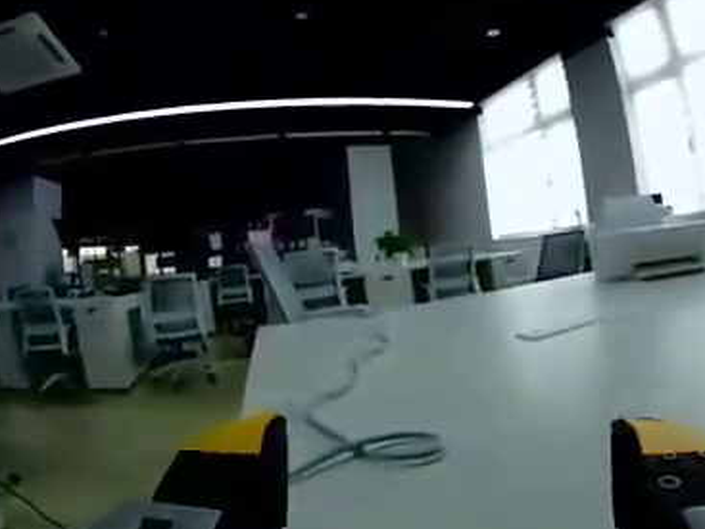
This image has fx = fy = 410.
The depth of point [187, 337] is 11 feet.
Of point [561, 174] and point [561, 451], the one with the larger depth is point [561, 174].
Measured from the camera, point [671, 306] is 2 feet away.
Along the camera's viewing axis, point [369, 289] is 11 feet out.
